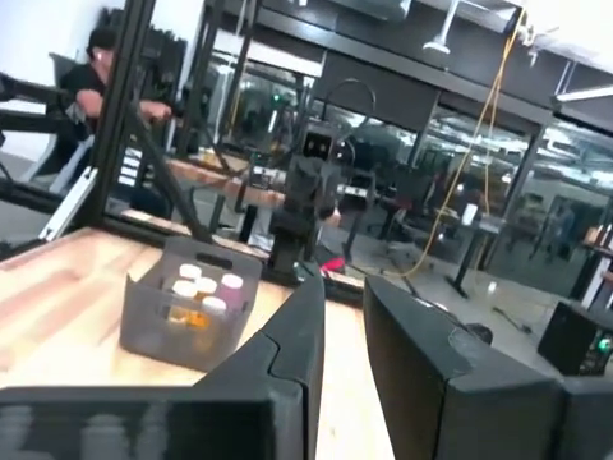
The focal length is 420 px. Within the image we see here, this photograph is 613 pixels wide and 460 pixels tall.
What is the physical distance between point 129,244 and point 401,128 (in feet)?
13.648

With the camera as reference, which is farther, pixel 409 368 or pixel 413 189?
pixel 413 189

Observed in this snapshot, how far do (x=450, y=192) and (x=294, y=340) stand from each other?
4.881m

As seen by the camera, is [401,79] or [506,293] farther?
[506,293]

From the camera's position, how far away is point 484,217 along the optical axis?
14.365 ft

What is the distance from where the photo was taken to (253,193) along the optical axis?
178.3 cm

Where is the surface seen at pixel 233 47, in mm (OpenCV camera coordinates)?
(-731, -1815, 4128)

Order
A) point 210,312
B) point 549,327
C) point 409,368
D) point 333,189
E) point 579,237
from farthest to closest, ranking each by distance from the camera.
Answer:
point 579,237 > point 549,327 > point 333,189 > point 210,312 > point 409,368

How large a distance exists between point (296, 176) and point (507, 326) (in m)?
3.977

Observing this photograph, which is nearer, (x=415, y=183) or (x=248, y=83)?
(x=248, y=83)

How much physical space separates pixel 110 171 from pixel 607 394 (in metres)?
0.813

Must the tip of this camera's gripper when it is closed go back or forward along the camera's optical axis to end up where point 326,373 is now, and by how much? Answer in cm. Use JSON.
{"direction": "forward", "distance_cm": 42.4}

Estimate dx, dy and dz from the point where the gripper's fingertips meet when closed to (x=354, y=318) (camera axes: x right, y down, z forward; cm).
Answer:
(7.4, 14.1, 63.5)

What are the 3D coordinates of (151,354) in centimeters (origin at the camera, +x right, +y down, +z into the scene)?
(-16.8, 13.5, 45.1)

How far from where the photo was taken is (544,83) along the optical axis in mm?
4422

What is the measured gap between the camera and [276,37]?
4.314 meters

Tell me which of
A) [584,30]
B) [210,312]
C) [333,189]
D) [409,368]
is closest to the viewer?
[409,368]

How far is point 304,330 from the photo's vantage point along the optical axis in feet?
0.243

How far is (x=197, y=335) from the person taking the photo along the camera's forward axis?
1.459 feet

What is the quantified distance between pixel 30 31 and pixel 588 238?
17.614ft

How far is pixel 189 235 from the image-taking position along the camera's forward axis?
0.833 metres

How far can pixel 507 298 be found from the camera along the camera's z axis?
4849 mm

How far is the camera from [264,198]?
1781 mm

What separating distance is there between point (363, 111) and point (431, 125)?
760mm

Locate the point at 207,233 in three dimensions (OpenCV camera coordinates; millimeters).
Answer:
(-183, 6, 772)

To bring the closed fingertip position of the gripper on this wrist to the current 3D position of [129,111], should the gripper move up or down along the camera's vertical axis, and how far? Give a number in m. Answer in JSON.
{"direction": "up", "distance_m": 0.223}

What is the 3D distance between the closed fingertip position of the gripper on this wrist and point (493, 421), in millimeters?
62
